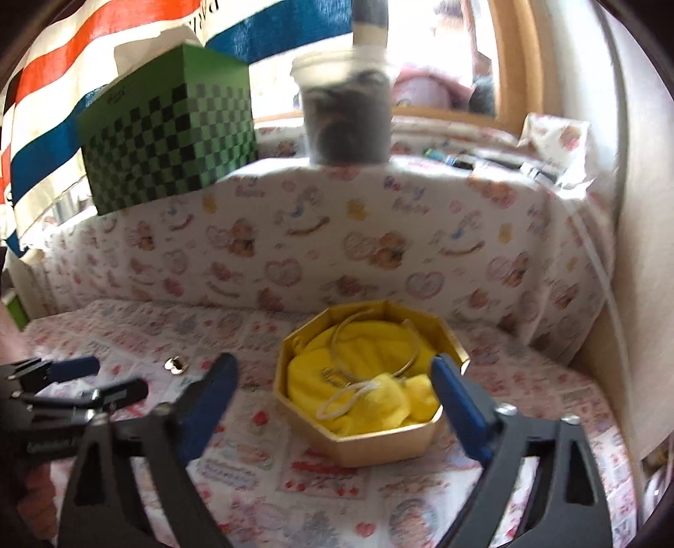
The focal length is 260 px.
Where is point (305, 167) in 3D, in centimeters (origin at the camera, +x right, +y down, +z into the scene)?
(-2.4, -9.4, 19.0)

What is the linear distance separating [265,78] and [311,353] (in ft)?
0.96

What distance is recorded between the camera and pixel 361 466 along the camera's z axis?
128 millimetres

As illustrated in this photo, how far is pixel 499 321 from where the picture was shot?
239mm

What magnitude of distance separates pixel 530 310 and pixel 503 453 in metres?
0.22

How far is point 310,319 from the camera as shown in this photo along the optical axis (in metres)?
0.25

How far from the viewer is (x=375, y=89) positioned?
160mm

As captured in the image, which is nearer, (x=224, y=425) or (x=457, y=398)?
(x=457, y=398)

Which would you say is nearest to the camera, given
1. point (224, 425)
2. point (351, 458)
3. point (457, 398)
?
point (457, 398)

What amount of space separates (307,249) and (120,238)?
246 millimetres

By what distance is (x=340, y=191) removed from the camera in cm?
18.8

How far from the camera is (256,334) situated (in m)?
0.24

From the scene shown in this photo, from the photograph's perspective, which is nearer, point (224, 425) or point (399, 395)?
point (399, 395)

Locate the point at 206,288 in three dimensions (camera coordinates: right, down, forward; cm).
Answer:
(-14.5, 0.5, 26.5)

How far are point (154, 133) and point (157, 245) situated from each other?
5.15 inches

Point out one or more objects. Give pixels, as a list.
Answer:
- thin bangle [379, 342]

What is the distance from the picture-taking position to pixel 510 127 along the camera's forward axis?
0.25 metres

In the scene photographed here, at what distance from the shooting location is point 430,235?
19.5 cm
